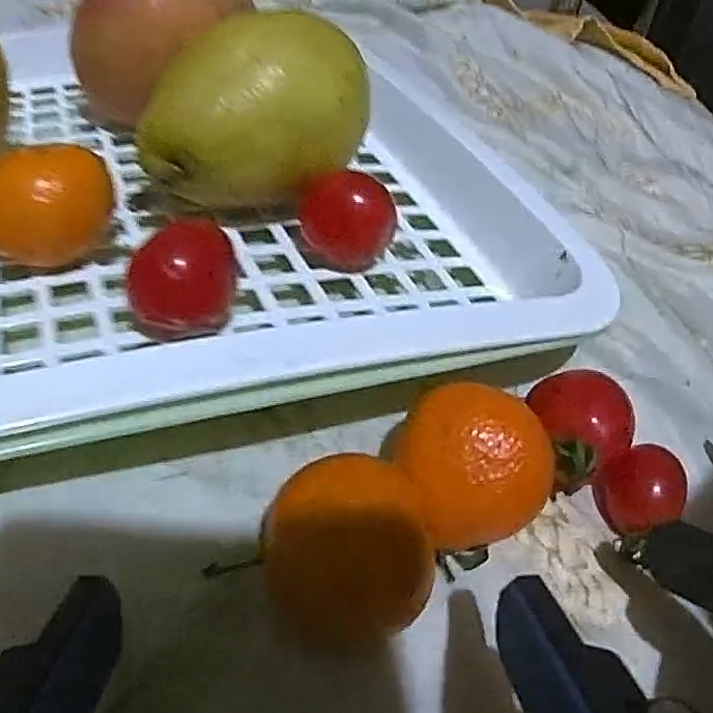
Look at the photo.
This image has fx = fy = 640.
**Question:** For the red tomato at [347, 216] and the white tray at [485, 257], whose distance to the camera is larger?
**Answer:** The white tray.

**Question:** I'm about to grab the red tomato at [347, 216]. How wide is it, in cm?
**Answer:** Around 3.1 cm.

